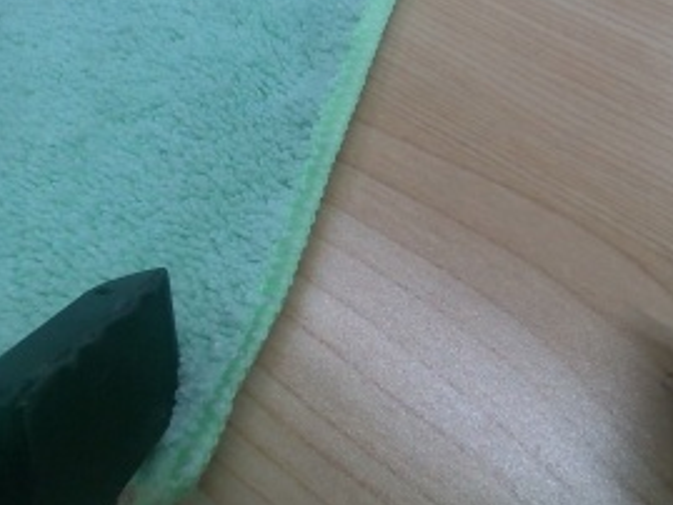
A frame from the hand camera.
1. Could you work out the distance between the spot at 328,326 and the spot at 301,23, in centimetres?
That's roughly 8.2 cm.
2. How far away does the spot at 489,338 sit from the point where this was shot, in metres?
0.099 m from the camera.
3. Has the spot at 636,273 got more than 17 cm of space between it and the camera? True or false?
false
